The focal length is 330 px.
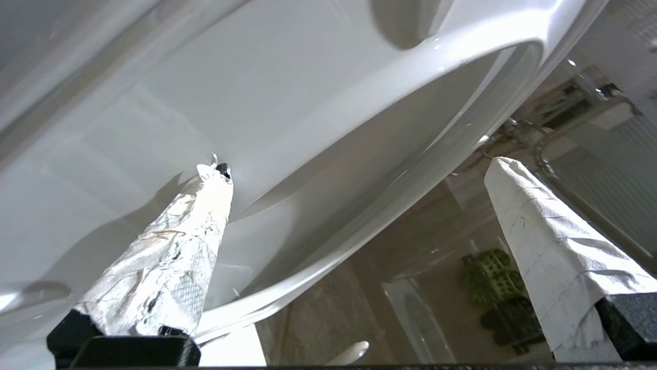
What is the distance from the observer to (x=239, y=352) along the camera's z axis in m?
0.441

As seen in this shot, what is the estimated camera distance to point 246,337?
0.458 metres
